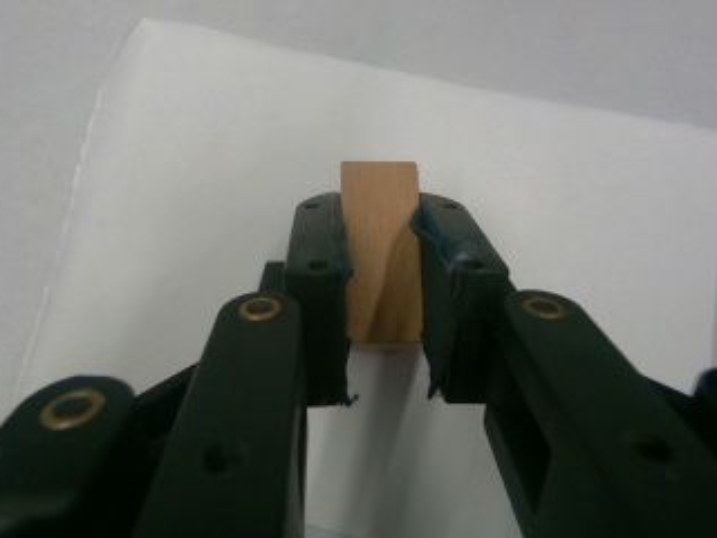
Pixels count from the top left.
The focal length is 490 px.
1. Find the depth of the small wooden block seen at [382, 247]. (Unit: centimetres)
Depth: 10.1 cm.
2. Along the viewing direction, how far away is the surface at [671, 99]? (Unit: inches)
I'd say 4.9 in.
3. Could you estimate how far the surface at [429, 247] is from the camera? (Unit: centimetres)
The surface at [429, 247] sits about 9.4 cm away.
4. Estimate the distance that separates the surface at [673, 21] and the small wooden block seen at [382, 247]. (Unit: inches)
Just about 4.1 in.
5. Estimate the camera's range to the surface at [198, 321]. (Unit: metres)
0.111 m, roughly.
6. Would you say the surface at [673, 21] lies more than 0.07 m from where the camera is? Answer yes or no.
Yes
